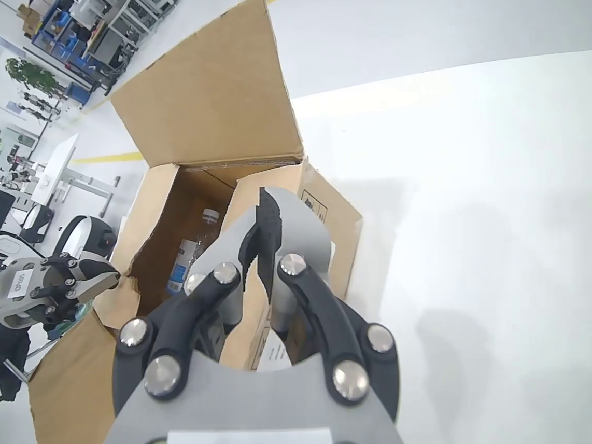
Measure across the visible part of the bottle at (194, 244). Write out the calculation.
Real span ≈ 15.5 cm
Edge pixels: (167, 286), (217, 212)
Span in pixels = √((217 - 167)² + (286 - 212)²) = 89 px
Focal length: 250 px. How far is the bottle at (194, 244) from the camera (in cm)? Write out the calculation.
Depth = focal length · real span / span in pixels = 250 · 15.5 / 89 = 43.5 cm
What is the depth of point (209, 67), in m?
0.213
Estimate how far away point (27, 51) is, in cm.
445.2
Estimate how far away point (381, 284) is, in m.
0.284
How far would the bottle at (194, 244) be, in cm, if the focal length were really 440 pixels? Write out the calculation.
Depth = focal length · real span / span in pixels = 440 · 15.5 / 89 = 76.6 cm
